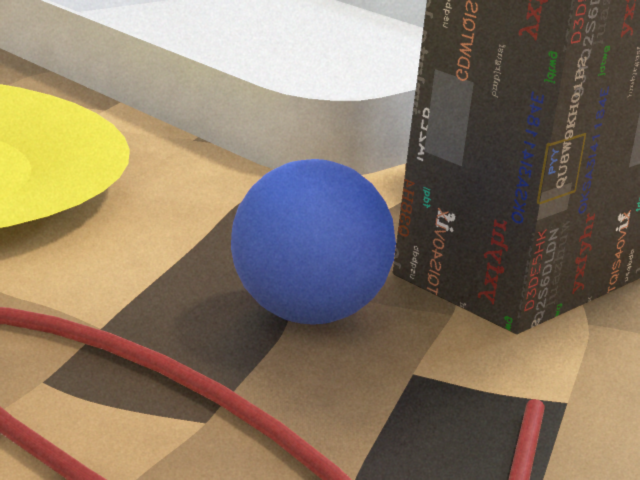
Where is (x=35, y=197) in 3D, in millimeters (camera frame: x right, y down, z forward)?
(-111, -17, 502)

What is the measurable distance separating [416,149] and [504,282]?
0.058m

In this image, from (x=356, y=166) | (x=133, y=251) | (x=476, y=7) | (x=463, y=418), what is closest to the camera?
(x=463, y=418)

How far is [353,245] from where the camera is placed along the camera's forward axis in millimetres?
418

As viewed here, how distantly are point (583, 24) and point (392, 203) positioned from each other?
16.3 centimetres

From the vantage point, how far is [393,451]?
1.245ft

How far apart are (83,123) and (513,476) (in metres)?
0.294

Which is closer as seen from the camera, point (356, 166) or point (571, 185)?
point (571, 185)

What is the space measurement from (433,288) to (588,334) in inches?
2.32

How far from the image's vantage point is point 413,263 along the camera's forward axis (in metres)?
0.482

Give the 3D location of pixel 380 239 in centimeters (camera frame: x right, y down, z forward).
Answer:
(2.0, 0.0, 42.6)

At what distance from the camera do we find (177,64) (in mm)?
613

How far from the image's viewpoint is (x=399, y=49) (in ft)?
2.571

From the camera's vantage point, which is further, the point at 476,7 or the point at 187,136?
the point at 187,136

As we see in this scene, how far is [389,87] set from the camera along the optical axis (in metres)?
0.708

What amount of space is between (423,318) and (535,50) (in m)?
0.104

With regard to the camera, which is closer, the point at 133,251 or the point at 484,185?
the point at 484,185

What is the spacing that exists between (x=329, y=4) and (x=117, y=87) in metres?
0.262

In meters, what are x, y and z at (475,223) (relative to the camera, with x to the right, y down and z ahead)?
(0.055, -0.006, 0.456)

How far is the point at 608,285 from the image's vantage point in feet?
1.611

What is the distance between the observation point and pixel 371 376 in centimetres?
41.9

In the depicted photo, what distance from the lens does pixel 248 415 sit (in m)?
0.382

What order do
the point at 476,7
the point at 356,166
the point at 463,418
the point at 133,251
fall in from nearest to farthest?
1. the point at 463,418
2. the point at 476,7
3. the point at 133,251
4. the point at 356,166
